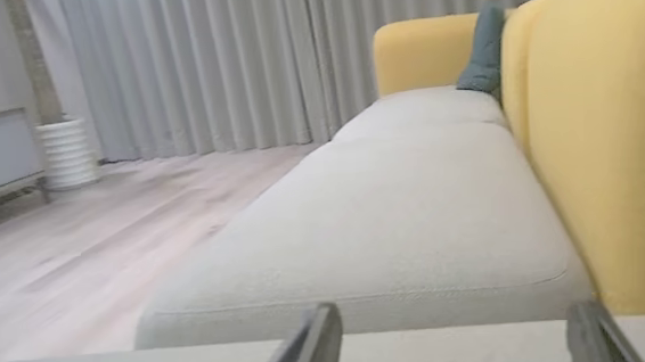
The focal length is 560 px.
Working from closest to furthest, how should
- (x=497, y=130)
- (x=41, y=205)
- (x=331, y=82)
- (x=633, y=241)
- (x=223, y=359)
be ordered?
(x=223, y=359), (x=633, y=241), (x=497, y=130), (x=41, y=205), (x=331, y=82)

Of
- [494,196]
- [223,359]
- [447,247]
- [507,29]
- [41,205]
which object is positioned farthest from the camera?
[41,205]

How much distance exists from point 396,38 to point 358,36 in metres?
0.978

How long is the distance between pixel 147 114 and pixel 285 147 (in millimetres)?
960

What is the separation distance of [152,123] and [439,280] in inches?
152.98

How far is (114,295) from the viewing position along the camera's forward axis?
1762 mm

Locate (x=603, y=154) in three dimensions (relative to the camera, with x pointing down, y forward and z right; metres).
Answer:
(-0.035, 0.602, 0.315)

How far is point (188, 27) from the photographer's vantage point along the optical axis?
4033 mm

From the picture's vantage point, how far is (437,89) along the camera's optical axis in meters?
2.667

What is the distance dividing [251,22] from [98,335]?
281.0cm

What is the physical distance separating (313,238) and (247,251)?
8.8cm

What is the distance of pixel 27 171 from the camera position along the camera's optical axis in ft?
10.451

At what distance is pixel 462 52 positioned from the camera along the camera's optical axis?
2.713 m

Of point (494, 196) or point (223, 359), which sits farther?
point (494, 196)

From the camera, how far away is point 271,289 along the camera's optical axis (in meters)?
0.676

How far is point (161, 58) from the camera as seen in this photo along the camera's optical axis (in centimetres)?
413.8

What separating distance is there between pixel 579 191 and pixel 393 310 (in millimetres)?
335

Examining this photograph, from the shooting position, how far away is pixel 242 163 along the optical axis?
3630mm

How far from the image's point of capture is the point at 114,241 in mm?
2330

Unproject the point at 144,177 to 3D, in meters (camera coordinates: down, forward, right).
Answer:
(-0.004, 3.711, -1.040)

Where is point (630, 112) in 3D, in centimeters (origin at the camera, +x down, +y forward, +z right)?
(-7.1, 51.3, 29.5)

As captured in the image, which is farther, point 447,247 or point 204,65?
point 204,65

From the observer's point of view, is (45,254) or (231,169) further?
(231,169)
